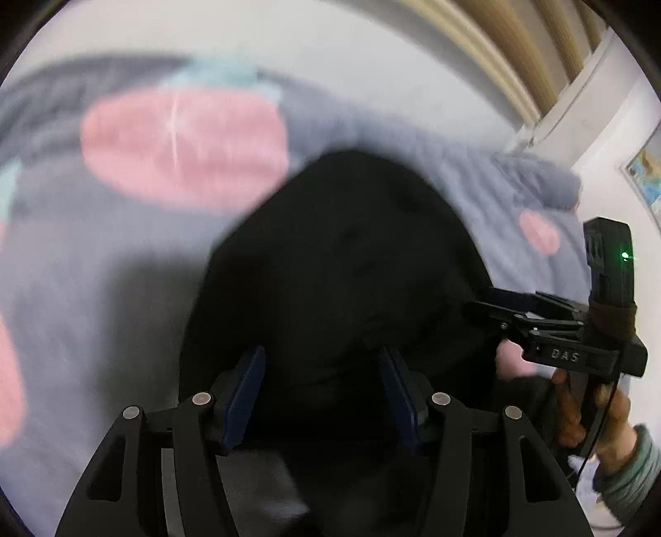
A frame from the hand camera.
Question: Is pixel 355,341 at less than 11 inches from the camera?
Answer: Yep.

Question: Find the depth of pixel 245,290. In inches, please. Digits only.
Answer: 5.1

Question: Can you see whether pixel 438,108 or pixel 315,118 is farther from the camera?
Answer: pixel 438,108

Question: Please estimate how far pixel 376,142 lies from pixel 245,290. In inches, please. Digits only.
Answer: 10.2

